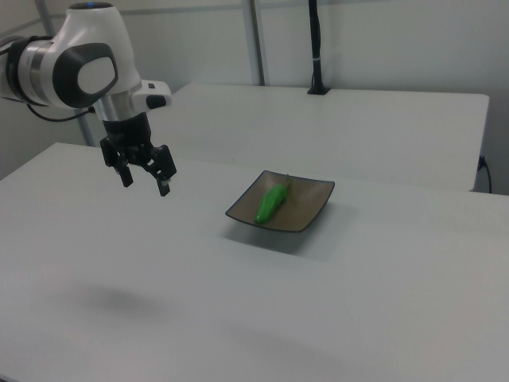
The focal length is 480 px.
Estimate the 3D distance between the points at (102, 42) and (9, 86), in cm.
15.2
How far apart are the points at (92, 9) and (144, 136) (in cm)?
22.4
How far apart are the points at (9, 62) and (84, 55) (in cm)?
11.7
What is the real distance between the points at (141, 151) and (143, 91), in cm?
11.3
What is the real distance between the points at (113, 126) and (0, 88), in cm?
17.7
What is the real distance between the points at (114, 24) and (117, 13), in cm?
2.2
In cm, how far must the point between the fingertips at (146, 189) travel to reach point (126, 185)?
4.5
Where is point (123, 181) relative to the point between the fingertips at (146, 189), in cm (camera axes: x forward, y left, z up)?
0.5, 4.6, 1.4
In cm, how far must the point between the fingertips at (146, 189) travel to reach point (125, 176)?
4.9
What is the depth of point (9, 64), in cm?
70.4
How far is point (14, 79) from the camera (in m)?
0.71
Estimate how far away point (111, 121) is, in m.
0.83
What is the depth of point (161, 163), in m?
0.85
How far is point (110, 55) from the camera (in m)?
0.73
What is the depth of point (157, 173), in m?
0.88
